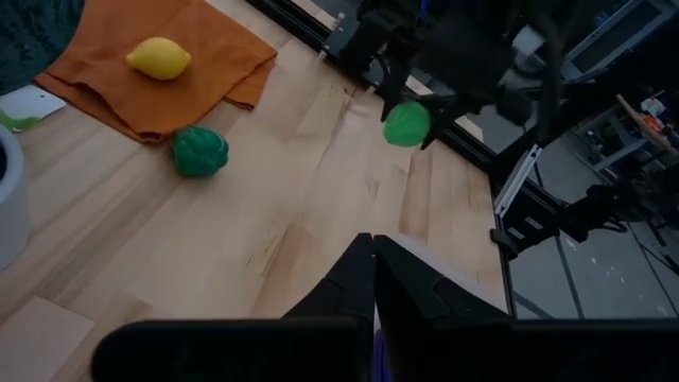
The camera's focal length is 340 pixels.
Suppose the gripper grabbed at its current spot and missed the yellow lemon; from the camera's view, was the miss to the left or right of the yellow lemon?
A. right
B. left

A.

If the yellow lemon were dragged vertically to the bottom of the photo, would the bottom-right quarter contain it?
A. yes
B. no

B.

